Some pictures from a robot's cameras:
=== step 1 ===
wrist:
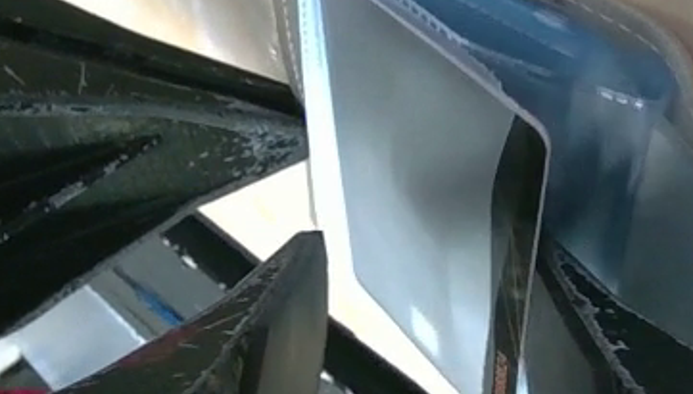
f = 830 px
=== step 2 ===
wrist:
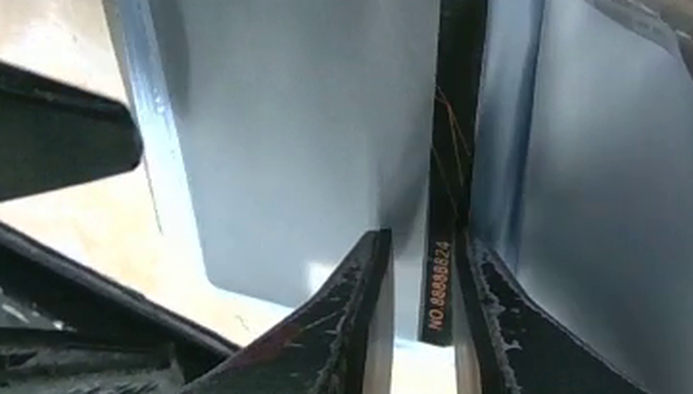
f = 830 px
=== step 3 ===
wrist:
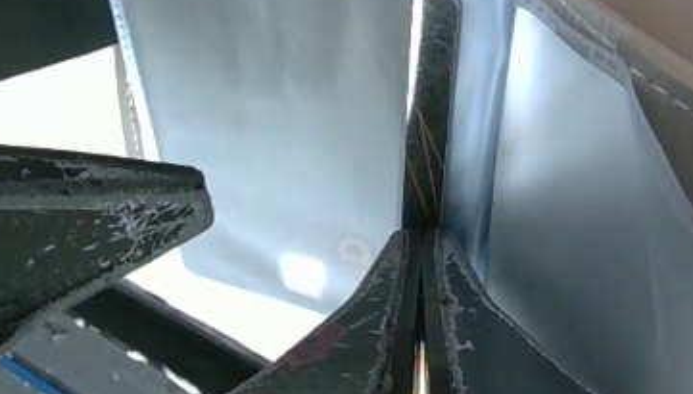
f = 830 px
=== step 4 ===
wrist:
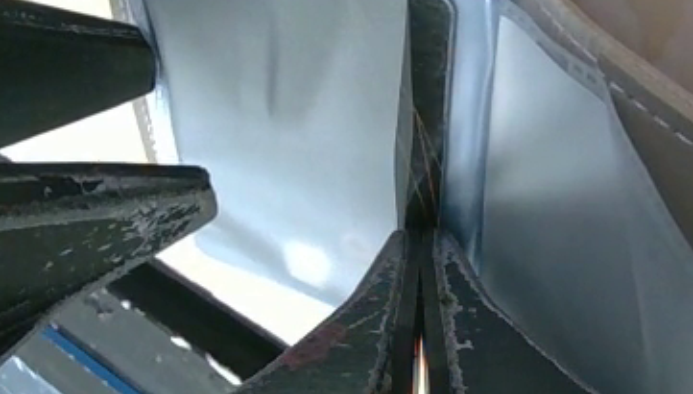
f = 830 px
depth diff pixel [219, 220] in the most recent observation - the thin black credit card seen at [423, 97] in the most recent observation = 6.2 cm.
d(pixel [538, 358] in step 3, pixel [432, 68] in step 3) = 4.7 cm.
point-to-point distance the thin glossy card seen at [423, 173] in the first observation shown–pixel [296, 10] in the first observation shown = 4.2 cm.
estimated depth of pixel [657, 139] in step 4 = 10.3 cm.
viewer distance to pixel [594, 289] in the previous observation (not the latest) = 12.5 cm.
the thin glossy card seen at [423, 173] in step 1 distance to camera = 14.4 cm.
